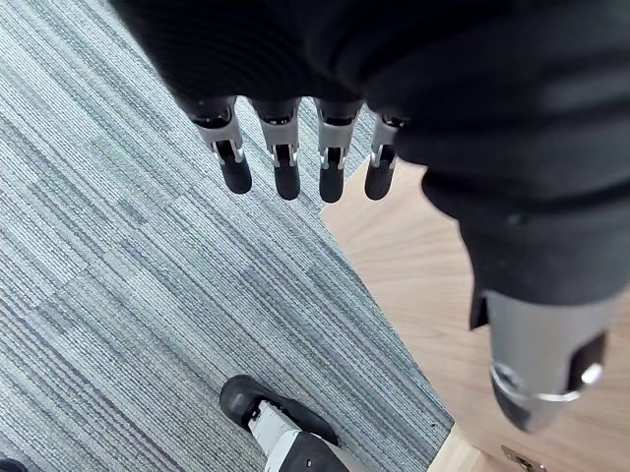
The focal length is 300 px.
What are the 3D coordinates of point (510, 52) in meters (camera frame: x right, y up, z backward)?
(0.020, 0.021, -0.032)

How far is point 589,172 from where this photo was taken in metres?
0.041

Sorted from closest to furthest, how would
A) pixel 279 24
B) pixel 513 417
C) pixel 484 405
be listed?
pixel 279 24
pixel 513 417
pixel 484 405

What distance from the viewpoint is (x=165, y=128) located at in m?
0.476

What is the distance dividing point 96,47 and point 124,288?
0.386 meters

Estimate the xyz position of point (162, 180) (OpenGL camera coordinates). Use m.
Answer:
(-0.251, 0.102, -0.464)

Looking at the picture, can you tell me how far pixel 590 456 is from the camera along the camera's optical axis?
241 millimetres

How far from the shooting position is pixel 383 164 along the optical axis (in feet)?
0.477

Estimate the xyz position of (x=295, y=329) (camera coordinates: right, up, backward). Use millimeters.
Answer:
(-45, -133, -473)

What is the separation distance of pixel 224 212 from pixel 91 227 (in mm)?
186

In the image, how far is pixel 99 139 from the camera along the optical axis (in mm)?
450

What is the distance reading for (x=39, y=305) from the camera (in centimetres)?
40.3

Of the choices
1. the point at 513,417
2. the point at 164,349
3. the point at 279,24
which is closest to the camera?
the point at 279,24

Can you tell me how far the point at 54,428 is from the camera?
38.1 cm

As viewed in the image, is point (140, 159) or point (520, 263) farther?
point (140, 159)

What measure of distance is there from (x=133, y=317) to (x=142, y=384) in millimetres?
93

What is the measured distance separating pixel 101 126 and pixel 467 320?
561 millimetres

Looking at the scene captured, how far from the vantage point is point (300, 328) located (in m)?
0.474

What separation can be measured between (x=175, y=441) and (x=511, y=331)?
0.489 meters

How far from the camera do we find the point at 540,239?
0.145 feet

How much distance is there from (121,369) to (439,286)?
0.427 m

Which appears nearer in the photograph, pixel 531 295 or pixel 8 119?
pixel 531 295
